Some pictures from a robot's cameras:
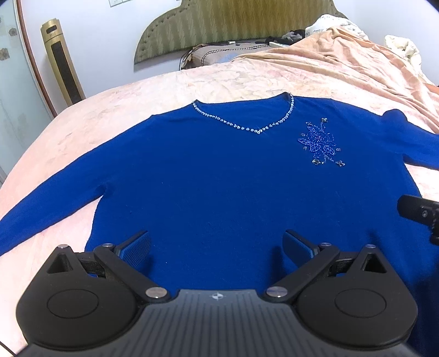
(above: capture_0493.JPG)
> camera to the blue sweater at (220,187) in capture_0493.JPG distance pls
About 21.5cm.
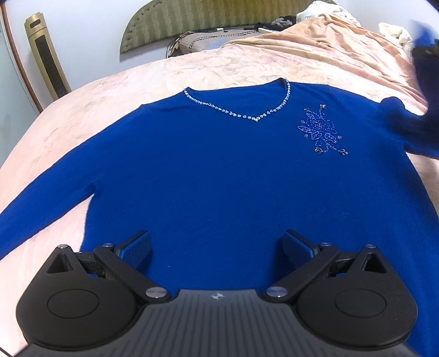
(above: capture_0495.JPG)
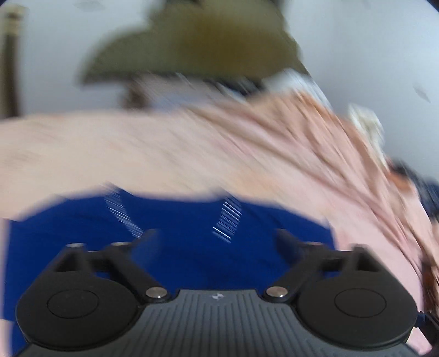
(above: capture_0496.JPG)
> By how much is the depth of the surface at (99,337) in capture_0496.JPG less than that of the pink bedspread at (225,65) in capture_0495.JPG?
40.8cm.
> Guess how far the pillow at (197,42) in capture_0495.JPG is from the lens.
About 85.4cm.
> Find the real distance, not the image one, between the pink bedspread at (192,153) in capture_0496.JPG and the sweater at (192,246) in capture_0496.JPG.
About 24.2cm.
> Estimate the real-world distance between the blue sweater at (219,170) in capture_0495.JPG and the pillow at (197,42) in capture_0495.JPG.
About 95.5cm.
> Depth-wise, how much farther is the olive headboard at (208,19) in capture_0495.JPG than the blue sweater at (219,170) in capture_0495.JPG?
About 87.9cm.
